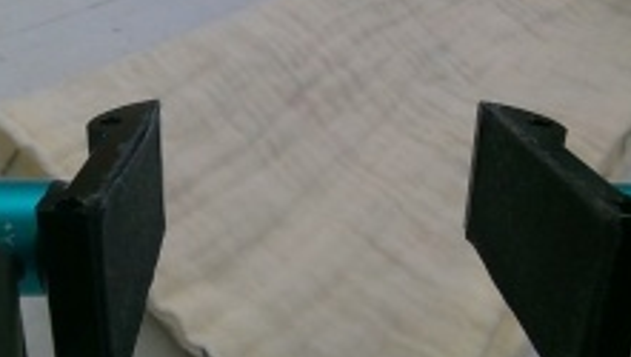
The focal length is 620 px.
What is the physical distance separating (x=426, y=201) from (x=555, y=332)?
123 mm

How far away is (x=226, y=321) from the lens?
0.16 m

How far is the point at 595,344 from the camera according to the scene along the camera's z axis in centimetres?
7.6

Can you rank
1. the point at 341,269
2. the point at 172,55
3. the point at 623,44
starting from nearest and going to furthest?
the point at 341,269, the point at 172,55, the point at 623,44

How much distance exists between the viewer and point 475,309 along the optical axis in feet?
0.58

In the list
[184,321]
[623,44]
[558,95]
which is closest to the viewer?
[184,321]

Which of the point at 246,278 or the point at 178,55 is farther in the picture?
the point at 178,55

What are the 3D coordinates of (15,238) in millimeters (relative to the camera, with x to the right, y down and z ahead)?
(-37, 7, 73)

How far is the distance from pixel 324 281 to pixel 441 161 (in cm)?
7.0

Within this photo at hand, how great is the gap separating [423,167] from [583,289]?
14.1cm

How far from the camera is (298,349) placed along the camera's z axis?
0.513ft

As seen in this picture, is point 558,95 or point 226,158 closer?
point 226,158

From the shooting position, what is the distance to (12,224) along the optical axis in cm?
7.4

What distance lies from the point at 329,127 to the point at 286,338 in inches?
3.33

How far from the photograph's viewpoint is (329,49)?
24.8 centimetres

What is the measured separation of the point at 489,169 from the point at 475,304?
8.6 centimetres

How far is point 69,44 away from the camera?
0.712ft

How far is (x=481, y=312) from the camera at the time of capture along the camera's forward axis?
0.580ft

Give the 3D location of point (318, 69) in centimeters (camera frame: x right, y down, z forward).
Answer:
(0.1, -4.2, 23.8)

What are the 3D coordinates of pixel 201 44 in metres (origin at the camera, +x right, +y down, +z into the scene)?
(-0.041, -0.048, 0.217)

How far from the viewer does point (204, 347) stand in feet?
0.49

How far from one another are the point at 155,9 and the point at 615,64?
8.19 inches

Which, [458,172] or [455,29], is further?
[455,29]
